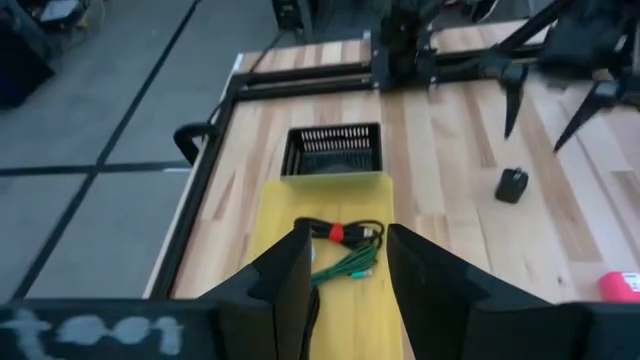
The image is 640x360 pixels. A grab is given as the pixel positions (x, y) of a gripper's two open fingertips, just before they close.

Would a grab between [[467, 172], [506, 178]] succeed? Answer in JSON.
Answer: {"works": false, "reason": "finger_hits_object"}

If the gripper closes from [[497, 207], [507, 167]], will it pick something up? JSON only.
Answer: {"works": true}

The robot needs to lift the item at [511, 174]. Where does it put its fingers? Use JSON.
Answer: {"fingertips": [[490, 181], [530, 196]]}

